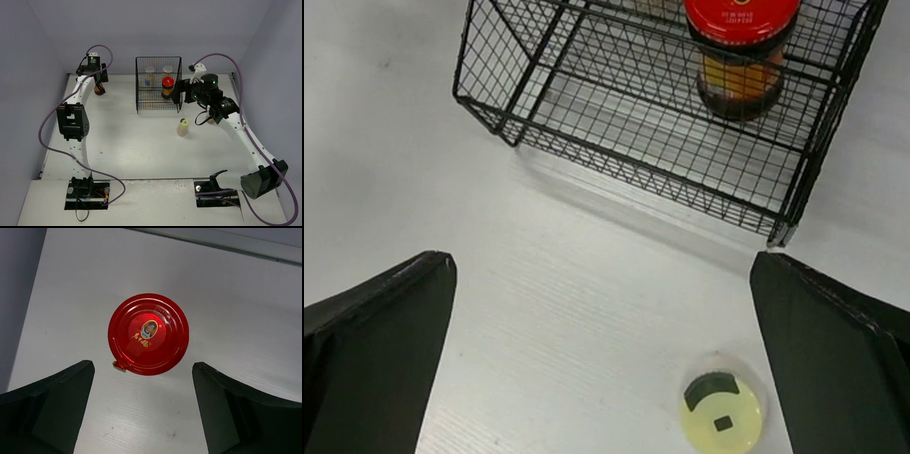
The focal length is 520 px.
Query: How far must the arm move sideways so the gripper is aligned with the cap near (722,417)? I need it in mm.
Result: right by 69 millimeters
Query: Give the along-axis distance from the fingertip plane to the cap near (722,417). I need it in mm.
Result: around 14 millimeters
